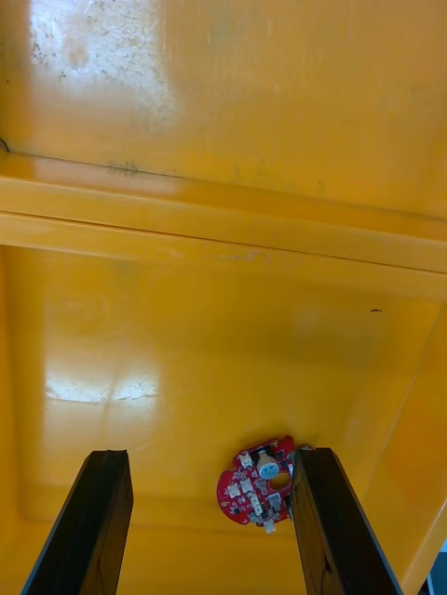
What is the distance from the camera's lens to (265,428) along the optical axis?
291 mm

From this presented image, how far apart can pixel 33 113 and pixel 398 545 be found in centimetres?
38.9

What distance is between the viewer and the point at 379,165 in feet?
0.72

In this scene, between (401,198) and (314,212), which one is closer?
(314,212)

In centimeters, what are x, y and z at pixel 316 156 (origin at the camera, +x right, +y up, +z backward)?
(6.1, 7.9, -21.8)

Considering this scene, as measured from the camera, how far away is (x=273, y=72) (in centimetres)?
20.1

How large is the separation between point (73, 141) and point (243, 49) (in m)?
0.11

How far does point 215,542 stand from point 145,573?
6.4 cm

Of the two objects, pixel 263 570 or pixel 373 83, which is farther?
pixel 263 570

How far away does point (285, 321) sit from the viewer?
257mm

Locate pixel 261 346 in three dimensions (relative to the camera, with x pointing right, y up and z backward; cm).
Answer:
(3.3, -4.2, -26.4)

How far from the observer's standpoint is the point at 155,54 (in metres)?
0.20

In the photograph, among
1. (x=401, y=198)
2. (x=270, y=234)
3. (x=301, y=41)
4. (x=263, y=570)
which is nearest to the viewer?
(x=270, y=234)

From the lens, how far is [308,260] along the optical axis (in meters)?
0.17

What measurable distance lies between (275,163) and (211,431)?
0.676 ft

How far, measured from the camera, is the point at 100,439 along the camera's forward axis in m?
0.29

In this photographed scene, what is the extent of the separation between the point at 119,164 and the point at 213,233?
0.289ft

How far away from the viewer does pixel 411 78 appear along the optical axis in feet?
0.67

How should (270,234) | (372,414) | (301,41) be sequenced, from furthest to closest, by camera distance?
(372,414) → (301,41) → (270,234)

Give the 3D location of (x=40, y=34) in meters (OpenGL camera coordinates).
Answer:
(-0.092, 0.134, -0.191)

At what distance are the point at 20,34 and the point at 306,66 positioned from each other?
0.15 m

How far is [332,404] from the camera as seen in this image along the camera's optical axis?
285mm
